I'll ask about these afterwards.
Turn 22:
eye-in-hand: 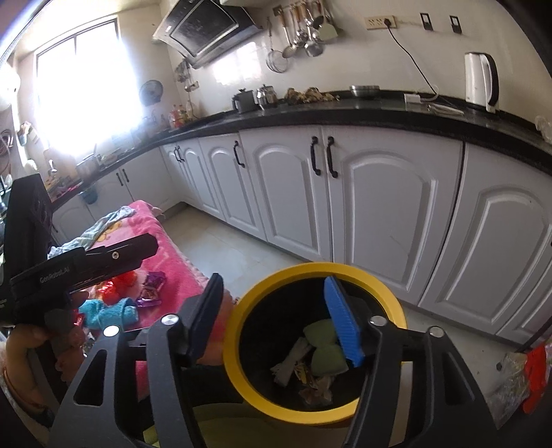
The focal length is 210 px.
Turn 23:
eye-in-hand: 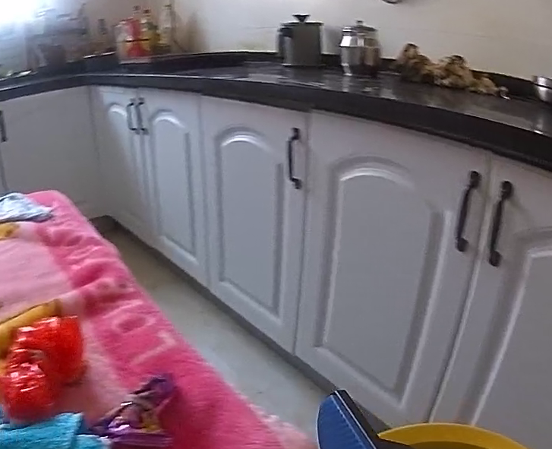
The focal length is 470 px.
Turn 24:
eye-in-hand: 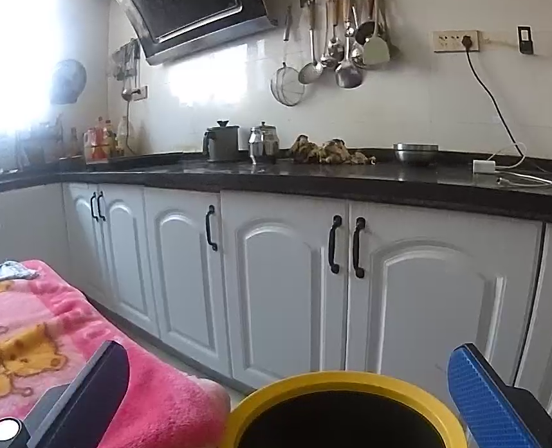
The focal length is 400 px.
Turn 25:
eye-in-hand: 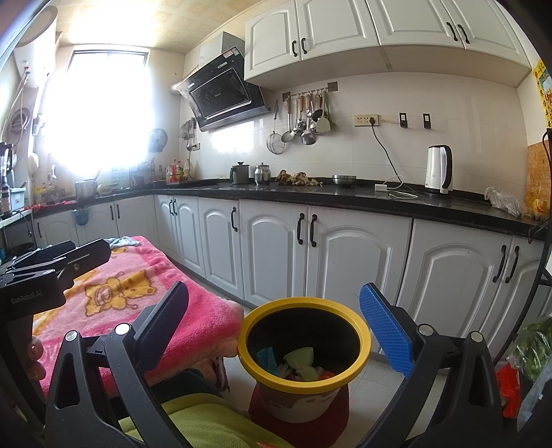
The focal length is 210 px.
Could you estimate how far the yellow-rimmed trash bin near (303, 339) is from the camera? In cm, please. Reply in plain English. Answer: The z-distance from the camera to the yellow-rimmed trash bin near (303, 339) is 52.2 cm.
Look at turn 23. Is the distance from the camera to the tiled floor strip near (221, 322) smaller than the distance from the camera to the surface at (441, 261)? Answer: no
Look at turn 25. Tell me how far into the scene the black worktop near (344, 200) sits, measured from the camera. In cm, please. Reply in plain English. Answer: In camera coordinates, the black worktop near (344, 200) has a depth of 69.4 cm.
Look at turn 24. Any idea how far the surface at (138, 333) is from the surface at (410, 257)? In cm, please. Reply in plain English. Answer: Between the surface at (138, 333) and the surface at (410, 257), the distance is 129.6 cm.
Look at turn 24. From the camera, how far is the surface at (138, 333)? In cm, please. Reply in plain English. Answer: The camera depth at the surface at (138, 333) is 161.4 cm.
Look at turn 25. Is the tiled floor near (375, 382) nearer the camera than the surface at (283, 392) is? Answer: no
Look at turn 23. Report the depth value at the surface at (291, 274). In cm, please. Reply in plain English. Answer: The range from the camera to the surface at (291, 274) is 109.2 cm.
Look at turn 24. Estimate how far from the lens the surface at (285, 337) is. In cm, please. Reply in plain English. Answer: Judging by eye, the surface at (285, 337) is 101.1 cm from the camera.
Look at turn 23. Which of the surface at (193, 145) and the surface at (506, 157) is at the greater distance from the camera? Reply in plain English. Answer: Seen from the camera, of the surface at (193, 145) and the surface at (506, 157) the further one is the surface at (193, 145).
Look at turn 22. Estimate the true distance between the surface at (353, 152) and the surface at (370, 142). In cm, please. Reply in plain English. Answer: The surface at (353, 152) and the surface at (370, 142) are 6.4 cm apart.
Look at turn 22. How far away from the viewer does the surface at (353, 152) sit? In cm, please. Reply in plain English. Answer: The surface at (353, 152) lies at roughly 52.7 cm from the camera.
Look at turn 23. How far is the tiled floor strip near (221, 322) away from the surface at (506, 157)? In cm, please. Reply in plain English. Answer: The tiled floor strip near (221, 322) and the surface at (506, 157) are 105.1 cm apart.
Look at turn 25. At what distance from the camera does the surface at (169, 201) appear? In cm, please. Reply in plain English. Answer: Measured from the camera, the surface at (169, 201) is 160.4 cm away.
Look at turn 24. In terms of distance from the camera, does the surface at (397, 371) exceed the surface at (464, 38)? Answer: no
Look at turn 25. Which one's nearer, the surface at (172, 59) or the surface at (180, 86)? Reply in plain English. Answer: Looking at the surface at (172, 59) and the surface at (180, 86), what sits nearer the lens is the surface at (180, 86).
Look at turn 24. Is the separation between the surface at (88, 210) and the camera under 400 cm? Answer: yes
